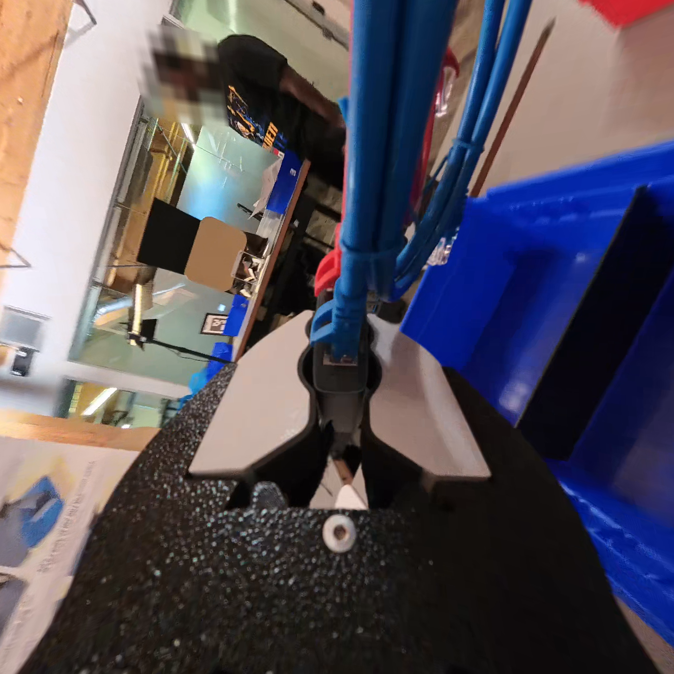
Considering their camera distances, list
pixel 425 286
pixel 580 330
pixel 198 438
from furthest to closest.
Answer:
pixel 425 286
pixel 580 330
pixel 198 438

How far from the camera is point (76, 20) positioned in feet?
8.559

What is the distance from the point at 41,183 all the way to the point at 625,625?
4.327m

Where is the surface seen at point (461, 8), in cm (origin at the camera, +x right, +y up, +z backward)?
(109.1, 286.7, -247.1)

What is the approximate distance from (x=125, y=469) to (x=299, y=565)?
46.2 cm

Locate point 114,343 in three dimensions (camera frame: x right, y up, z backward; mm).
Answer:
(-2799, -86, -3553)

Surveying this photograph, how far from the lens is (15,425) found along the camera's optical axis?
2120mm

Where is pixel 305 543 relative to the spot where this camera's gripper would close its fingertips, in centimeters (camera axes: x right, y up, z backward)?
(-0.6, -4.5, 9.6)

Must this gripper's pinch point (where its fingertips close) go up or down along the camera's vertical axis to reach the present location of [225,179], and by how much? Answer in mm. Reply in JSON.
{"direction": "up", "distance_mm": 1848}

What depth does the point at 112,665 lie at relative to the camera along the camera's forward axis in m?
0.037

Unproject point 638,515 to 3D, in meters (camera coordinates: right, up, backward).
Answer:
(0.190, -0.113, -0.178)

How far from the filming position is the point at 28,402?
316.8cm

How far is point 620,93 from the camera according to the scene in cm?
28.8

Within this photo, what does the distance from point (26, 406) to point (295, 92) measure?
420.8cm

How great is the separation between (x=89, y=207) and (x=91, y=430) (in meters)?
2.288

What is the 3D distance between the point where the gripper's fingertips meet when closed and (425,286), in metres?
0.201

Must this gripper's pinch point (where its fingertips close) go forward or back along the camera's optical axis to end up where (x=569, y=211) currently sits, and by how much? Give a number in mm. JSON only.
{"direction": "forward", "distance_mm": 90}

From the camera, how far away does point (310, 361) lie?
10.2 cm

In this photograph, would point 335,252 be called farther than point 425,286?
No

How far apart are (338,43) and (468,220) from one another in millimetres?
4661

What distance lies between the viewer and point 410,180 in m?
0.052

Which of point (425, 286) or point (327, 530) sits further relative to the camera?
point (425, 286)

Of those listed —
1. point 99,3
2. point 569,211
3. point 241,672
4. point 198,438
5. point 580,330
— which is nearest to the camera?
point 241,672

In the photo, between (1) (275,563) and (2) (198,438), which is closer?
(1) (275,563)

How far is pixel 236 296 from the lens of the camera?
203.4 centimetres

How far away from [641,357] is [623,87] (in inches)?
11.30

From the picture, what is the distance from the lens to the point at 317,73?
3.917m
